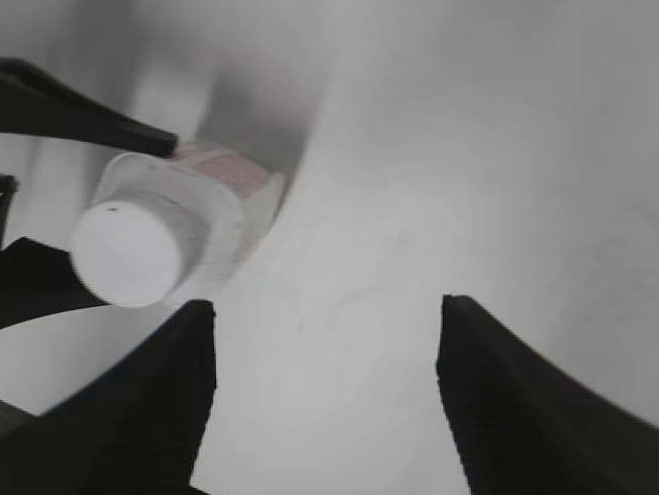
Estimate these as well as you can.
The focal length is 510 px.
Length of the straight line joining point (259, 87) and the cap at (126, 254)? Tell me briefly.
Point (259, 87) and the cap at (126, 254) are 0.134 m apart.
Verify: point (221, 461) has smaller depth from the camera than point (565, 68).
No
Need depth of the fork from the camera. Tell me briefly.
No fork in view, so I can't say.
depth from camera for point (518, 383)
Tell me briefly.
From the viewpoint of this photo, point (518, 383) is 0.083 m away.
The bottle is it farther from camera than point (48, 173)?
No
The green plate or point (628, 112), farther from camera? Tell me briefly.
This photo doesn't show any green plate.
